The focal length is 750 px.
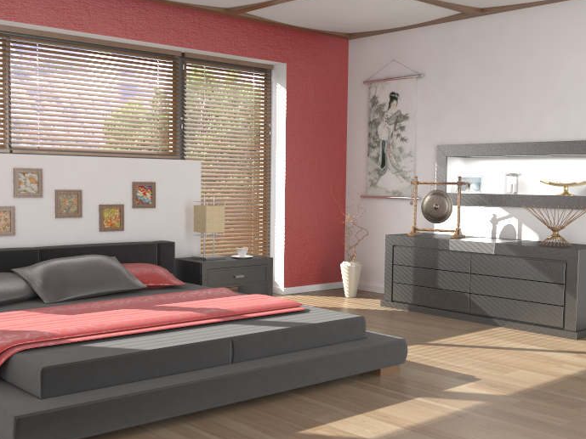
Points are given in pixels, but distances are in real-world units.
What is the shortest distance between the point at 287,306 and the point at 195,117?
2.70m

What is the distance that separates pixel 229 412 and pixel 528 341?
8.06 ft

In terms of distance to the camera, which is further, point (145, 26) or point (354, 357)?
point (145, 26)

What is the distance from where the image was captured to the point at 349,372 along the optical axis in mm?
3823

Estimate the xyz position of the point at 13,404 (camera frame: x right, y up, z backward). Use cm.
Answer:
(-105, -70, -280)

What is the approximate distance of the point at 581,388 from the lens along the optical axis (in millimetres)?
3844

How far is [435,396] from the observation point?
12.0ft

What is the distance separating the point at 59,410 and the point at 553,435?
1983 mm

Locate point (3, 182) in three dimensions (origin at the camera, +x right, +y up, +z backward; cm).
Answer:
(-194, 24, -505)

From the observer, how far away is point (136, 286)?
4819mm

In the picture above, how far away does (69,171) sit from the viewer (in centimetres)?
536

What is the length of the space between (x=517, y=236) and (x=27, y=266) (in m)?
3.70

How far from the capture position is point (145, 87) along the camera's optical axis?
238 inches

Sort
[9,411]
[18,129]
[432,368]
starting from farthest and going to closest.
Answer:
[18,129], [432,368], [9,411]

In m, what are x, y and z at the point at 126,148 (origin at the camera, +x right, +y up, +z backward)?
(-1.32, 0.56, -5.96)

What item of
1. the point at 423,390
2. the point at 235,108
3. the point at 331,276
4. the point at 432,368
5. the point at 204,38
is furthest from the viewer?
the point at 331,276

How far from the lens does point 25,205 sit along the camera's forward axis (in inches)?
203

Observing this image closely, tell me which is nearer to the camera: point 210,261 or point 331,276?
point 210,261

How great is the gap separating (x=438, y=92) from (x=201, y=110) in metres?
2.05

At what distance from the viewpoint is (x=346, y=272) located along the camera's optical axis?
6.75 meters

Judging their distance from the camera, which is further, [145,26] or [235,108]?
[235,108]

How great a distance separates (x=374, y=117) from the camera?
7.09 metres

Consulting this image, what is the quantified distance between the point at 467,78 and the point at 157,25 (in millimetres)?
2570
